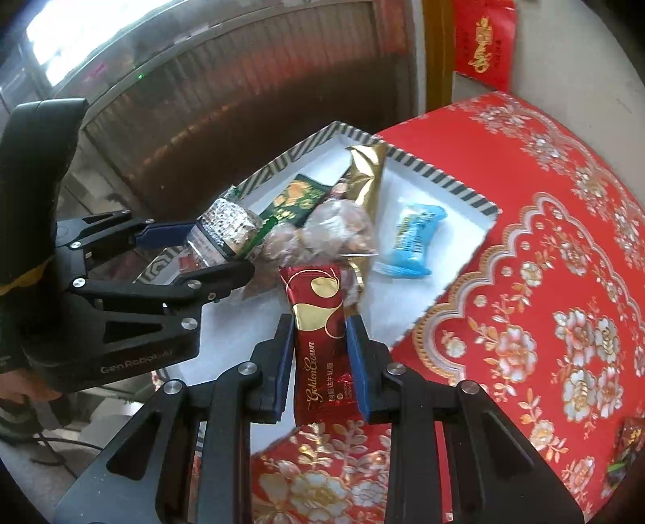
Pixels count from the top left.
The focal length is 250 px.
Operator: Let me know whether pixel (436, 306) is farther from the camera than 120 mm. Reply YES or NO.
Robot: YES
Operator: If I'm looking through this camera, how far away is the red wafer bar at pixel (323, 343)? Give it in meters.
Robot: 0.115 m
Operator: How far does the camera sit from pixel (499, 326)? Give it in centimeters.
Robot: 16.5 cm
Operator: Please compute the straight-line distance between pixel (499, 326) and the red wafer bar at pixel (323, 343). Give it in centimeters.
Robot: 15.9 cm
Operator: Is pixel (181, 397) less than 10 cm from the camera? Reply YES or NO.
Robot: YES
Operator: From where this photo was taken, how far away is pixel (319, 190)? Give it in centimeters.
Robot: 26.3 cm
